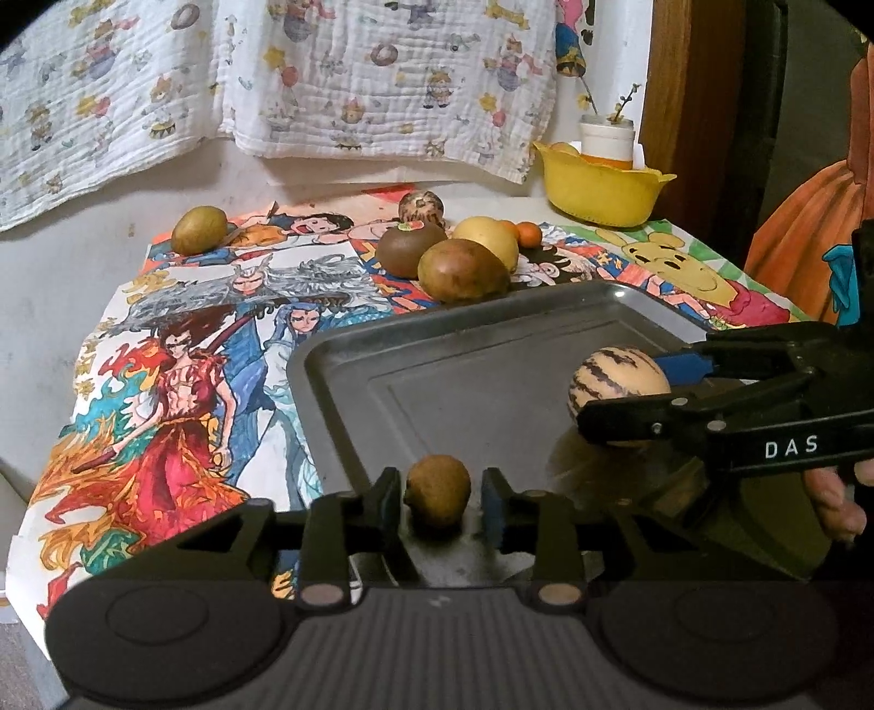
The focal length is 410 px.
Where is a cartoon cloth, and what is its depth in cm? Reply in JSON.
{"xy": [181, 350], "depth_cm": 23.3}
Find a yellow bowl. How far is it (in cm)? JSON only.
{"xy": [601, 191], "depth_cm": 48.0}
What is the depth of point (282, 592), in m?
0.133
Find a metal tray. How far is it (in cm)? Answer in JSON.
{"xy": [491, 360], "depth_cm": 26.2}
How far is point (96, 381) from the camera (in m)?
0.200
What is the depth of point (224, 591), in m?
0.054
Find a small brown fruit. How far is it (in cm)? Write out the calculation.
Position in the image: (438, 490)
Edge pixels: (428, 527), (446, 455)
Size in the image = sqrt((446 - 428)^2 + (527 - 455)^2) = 74 px
Physical size: about 2.9 cm
Distance from the camera = focal length * physical size / size in the image = 410 * 2.9 / 74 = 16.1 cm
